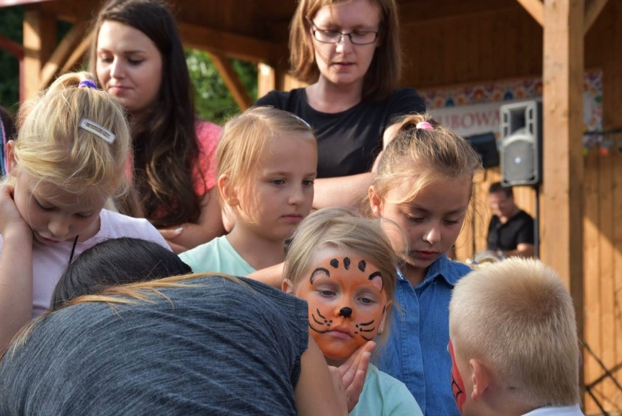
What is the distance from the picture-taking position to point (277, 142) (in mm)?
2836

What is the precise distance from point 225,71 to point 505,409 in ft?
26.3

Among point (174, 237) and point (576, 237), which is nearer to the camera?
point (174, 237)

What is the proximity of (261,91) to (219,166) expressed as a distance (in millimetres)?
7157

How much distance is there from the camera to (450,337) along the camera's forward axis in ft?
7.01

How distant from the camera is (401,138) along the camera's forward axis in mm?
2937

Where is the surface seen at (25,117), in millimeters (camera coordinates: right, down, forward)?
(-835, -266, 2688)

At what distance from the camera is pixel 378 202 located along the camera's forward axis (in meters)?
2.87

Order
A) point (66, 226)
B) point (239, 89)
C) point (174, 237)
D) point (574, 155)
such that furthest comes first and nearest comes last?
1. point (239, 89)
2. point (574, 155)
3. point (174, 237)
4. point (66, 226)

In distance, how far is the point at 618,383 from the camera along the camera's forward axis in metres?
8.27

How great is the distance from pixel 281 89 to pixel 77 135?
7202mm

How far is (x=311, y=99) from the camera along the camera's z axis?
3.40 meters

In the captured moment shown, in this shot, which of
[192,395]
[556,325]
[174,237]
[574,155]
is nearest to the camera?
[192,395]

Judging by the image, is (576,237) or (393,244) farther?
(576,237)

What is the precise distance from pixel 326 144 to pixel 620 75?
19.2 feet

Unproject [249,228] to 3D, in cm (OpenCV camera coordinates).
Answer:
(-19, 6, 288)

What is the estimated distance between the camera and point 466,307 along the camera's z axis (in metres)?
2.08

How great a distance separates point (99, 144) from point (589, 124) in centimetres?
673

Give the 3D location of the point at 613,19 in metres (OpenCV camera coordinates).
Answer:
(2.75, -1.71, 8.39)

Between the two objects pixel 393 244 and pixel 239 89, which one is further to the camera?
pixel 239 89

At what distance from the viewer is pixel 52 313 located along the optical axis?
1.82 meters

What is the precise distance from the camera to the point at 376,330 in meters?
2.34

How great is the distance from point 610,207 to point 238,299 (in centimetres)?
721
